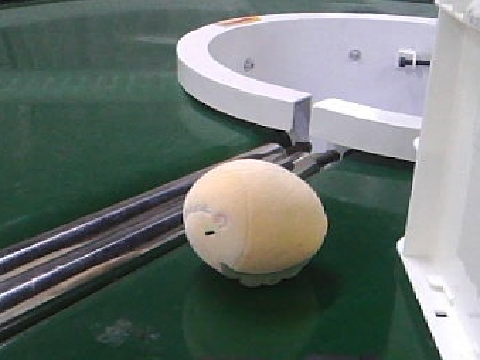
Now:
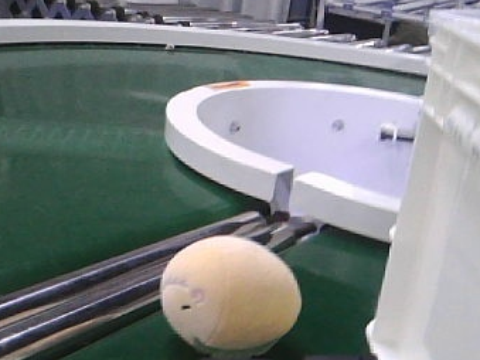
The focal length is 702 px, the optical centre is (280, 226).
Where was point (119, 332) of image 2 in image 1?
[147, 265]
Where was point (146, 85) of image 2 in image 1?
[156, 29]
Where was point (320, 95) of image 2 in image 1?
[334, 24]
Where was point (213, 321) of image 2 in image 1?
[238, 245]
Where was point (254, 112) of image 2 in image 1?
[267, 47]
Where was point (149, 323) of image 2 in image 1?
[176, 256]
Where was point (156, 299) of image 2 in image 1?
[182, 233]
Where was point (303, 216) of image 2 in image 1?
[325, 144]
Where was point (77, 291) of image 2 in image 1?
[101, 230]
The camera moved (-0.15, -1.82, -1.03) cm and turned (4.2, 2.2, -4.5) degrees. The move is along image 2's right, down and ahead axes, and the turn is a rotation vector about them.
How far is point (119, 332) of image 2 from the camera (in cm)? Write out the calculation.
Same point in image 1: (147, 265)
Lens distortion: small
Corrected for the turn = (147, 265) rotated by (-4.2, -2.2, 4.5) degrees = (113, 306)
Shift in y = 306 - 332 = -26 px
Pixels from centre = 306 - 226 = 80 px
Depth = (focal length · move down - pixels from centre · move ahead) / shift = (702 · (-1.82) - 80 · (-1.03)) / (-26) = (-1277.64 - (-82.4)) / (-26) = -1195.24 / (-26) = 46.0 cm
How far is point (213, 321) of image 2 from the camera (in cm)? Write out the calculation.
Same point in image 1: (238, 245)
Lens distortion: small
Corrected for the turn = (238, 245) rotated by (-4.2, -2.2, 4.5) degrees = (207, 292)
Shift in y = 292 - 321 = -29 px
Pixels from centre = 292 - 226 = 66 px
Depth = (focal length · move down - pixels from centre · move ahead) / shift = (702 · (-1.82) - 66 · (-1.03)) / (-29) = (-1277.64 - (-67.98)) / (-29) = -1209.66 / (-29) = 41.7 cm
